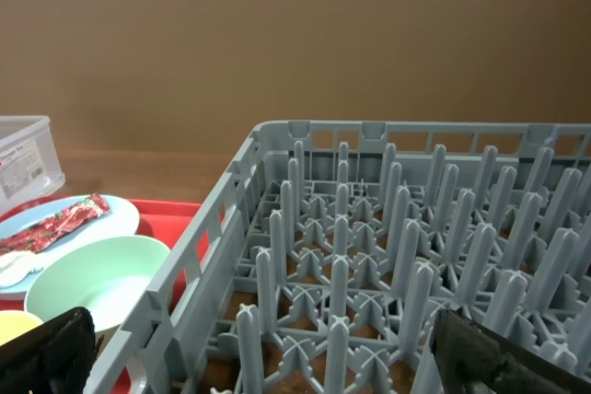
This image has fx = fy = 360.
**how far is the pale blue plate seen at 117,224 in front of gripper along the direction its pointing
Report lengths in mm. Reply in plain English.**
The gripper's remaining advance to be level with the pale blue plate seen at 117,224 is 311 millimeters.

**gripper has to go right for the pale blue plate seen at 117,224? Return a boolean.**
false

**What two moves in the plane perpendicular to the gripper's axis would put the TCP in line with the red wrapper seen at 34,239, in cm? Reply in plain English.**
The alignment correction needed for the red wrapper seen at 34,239 in the gripper's frame is 26.9 centimeters left and 14.5 centimeters down.

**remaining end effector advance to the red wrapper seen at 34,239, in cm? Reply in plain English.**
Counting only the direction the gripper points, the red wrapper seen at 34,239 is ahead of the jaw tips by 27.9 centimeters.

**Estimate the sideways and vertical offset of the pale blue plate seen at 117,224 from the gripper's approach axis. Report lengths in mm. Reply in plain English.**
The in-plane displacement from the gripper axis to the pale blue plate seen at 117,224 amounts to 183 millimeters left and 144 millimeters down.

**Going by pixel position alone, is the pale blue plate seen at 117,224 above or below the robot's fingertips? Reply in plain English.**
The pale blue plate seen at 117,224 appears above the robot's fingertips in the shot.

